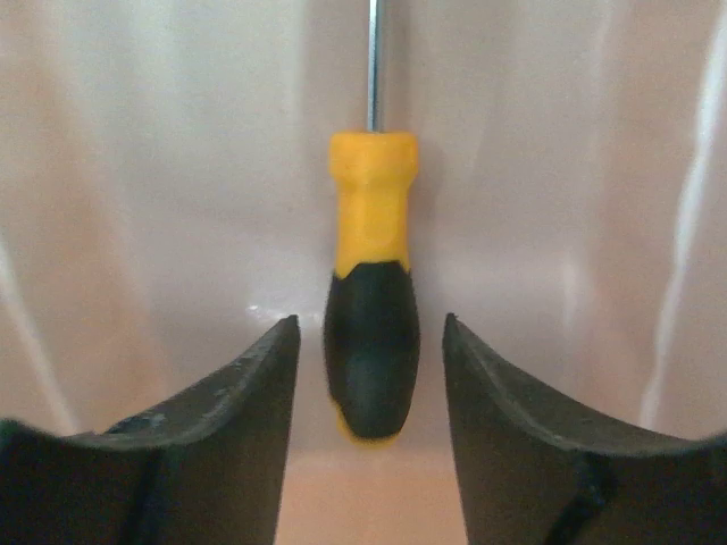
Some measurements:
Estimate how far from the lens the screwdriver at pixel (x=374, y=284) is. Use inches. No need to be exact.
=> 6 inches
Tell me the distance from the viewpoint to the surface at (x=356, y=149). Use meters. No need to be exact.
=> 0.14 meters
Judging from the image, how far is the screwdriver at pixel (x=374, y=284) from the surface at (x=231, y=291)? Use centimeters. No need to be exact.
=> 6 centimeters
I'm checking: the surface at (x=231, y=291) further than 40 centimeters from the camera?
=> no
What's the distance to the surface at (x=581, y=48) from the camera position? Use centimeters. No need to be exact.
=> 13 centimeters
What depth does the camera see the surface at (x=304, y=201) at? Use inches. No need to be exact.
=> 6 inches
